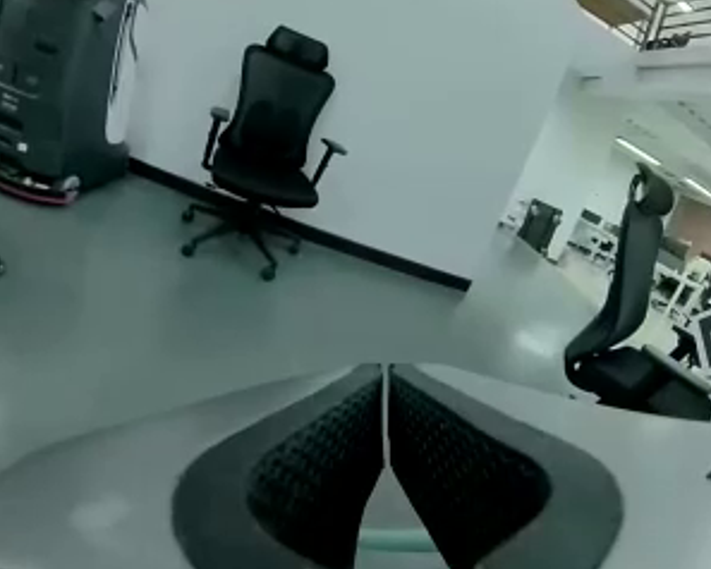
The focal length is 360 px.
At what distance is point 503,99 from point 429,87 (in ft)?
1.639

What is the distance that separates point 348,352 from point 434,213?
46.61 inches

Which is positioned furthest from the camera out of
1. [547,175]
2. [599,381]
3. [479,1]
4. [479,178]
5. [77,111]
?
[547,175]

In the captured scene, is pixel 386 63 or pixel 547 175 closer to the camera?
pixel 386 63

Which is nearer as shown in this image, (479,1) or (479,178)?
(479,1)

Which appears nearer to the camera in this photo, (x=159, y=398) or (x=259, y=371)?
(x=159, y=398)

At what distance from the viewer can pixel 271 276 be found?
1.781 metres

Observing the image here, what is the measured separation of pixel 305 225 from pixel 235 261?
0.613 metres

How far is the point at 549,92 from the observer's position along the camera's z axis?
1913 mm

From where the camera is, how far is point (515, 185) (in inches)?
87.85

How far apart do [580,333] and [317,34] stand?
1.987 meters

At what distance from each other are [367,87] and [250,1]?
2.790 feet

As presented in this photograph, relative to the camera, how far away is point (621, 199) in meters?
5.306

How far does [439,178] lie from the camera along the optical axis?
2176 millimetres

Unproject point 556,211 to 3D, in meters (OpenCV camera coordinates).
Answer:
(3.049, -0.999, 4.928)

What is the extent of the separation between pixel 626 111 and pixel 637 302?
198.83 inches

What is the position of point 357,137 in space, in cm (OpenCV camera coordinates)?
(0.9, -87.1, 201.9)

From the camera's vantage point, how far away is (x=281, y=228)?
7.227 feet

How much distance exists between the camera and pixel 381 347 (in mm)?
1680

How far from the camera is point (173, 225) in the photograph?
1833mm

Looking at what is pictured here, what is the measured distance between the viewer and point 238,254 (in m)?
1.877

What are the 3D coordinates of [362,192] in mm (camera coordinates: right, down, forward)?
(43, -571, 2198)

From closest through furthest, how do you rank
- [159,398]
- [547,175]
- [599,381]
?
[159,398] → [599,381] → [547,175]
